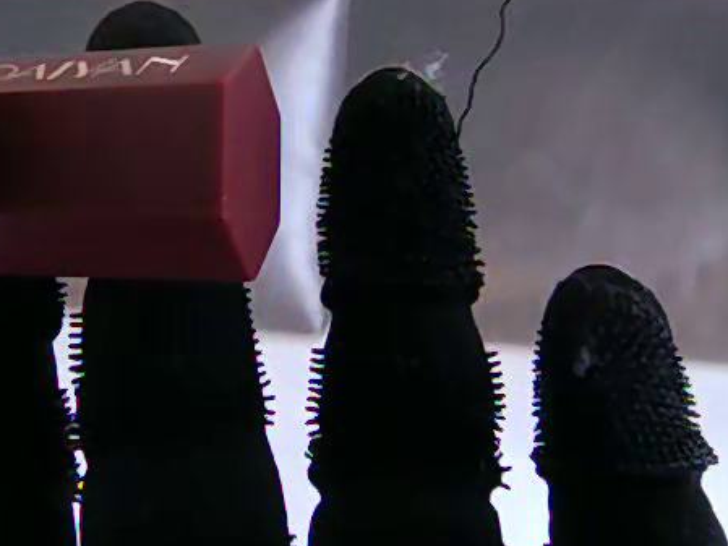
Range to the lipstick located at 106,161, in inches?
4 inches
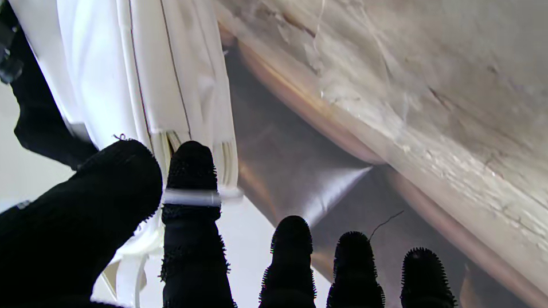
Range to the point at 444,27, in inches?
4 inches
